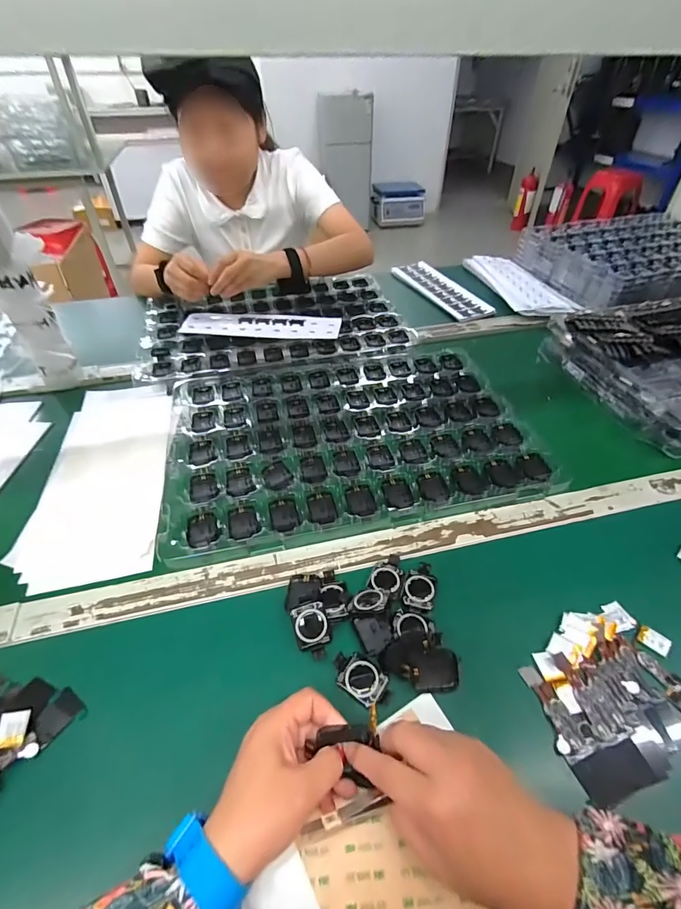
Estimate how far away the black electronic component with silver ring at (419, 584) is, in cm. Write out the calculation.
Opposite edges: (422, 563), (422, 611)
Actual size ≈ 4.9 cm
Apparent size = 611 - 563 = 48 px
Focal length ≈ 410 px
Distance = focal length * actual size / apparent size = 410 * 4.9 / 48 = 41.9 cm
